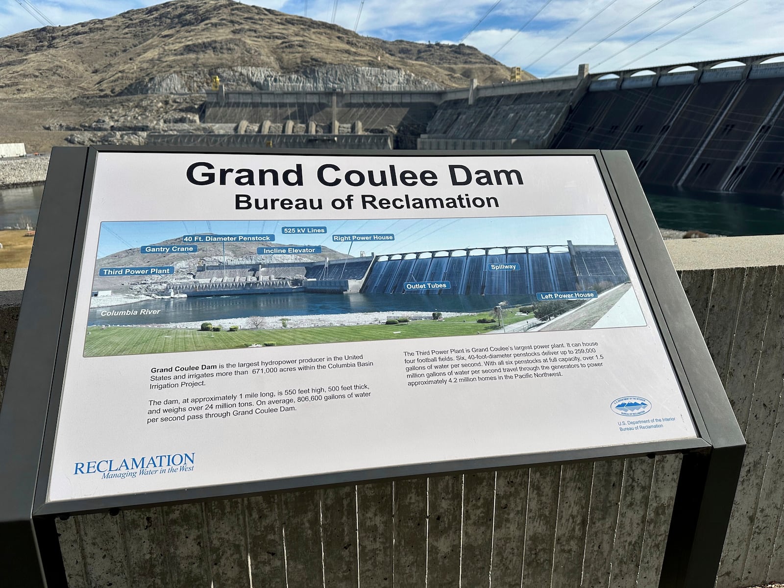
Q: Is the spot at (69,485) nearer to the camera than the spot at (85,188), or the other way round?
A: The spot at (69,485)
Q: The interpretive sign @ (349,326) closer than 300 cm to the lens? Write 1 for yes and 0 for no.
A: 1
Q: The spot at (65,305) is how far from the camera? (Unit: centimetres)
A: About 97.6 cm
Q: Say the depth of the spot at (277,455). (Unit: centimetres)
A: About 94.0 cm
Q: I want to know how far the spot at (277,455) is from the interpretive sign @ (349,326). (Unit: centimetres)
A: About 21.5 cm
